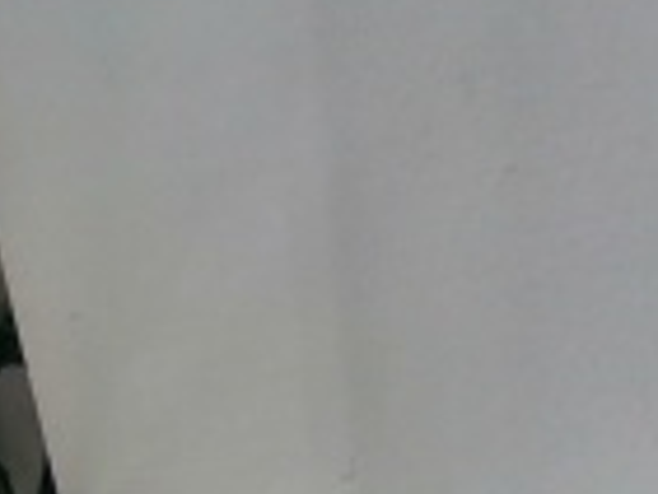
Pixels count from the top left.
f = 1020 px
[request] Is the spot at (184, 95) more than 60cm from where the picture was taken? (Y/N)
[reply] N
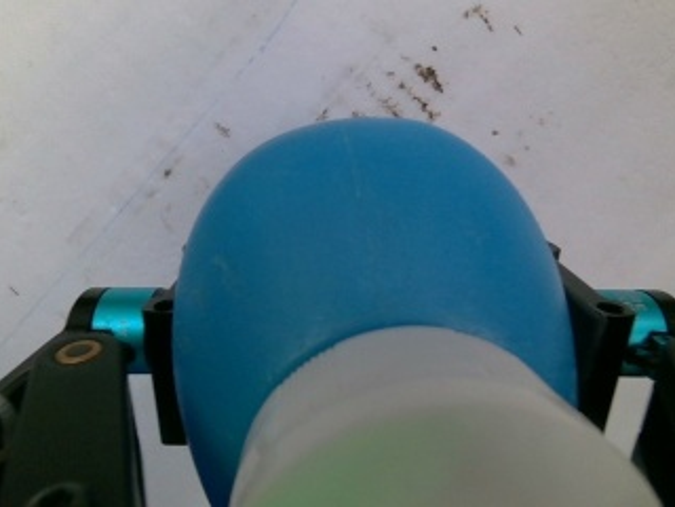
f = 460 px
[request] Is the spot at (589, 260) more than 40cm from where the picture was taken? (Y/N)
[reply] N
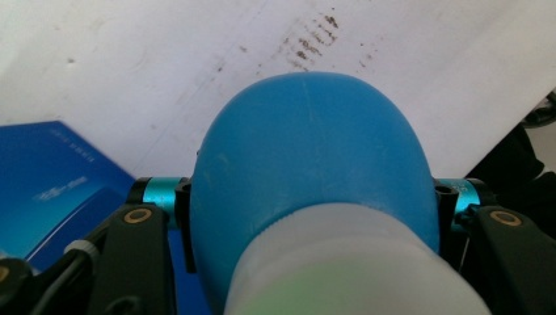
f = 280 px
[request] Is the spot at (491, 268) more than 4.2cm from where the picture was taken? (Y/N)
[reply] Y
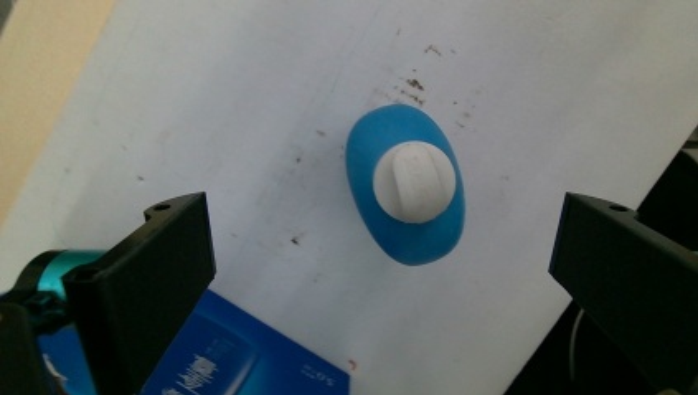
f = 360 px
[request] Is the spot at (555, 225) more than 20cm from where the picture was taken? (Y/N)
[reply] Y
